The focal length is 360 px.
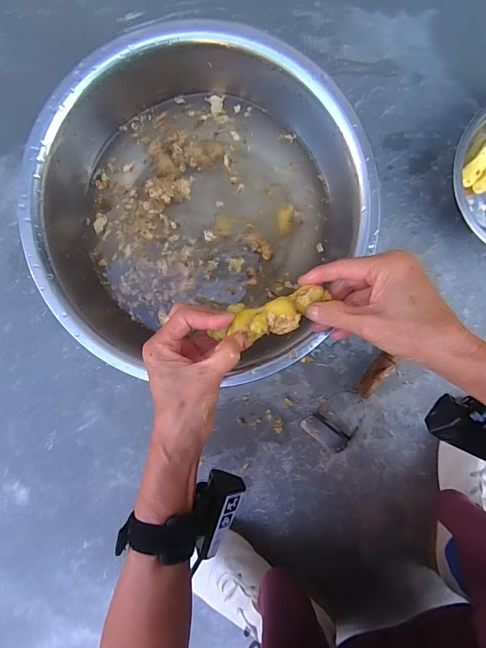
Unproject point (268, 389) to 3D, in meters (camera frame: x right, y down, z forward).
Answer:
(0.031, 0.081, 0.444)

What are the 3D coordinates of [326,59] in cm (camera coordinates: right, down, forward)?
(9.5, -30.1, 41.1)

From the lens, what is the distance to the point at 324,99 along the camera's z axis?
12.72 inches

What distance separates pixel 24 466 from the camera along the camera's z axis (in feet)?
1.471

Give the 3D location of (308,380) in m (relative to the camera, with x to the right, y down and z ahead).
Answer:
(0.080, 0.070, 0.444)

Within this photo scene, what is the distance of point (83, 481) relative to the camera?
0.446 meters

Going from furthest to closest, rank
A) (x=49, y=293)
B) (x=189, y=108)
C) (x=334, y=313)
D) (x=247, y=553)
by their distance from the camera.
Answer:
(x=247, y=553) > (x=189, y=108) > (x=49, y=293) > (x=334, y=313)

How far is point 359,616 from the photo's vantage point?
456 mm

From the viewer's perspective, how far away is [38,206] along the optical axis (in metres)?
0.332

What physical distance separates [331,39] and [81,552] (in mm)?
684

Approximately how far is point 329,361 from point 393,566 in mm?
280

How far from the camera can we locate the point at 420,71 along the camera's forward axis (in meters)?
0.410

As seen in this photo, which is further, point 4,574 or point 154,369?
point 4,574

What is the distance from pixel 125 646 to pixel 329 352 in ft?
1.072

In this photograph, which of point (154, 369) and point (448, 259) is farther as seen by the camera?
point (448, 259)

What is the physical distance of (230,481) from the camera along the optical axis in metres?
0.327

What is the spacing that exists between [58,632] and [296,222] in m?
0.596

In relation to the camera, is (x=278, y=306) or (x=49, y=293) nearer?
(x=278, y=306)

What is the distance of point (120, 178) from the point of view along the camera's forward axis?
0.388m

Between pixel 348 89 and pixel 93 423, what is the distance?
1.627 ft

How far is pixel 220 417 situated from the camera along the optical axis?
1.443 ft

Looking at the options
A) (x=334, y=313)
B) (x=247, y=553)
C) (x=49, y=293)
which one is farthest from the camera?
(x=247, y=553)

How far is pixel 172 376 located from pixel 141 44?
0.958 feet
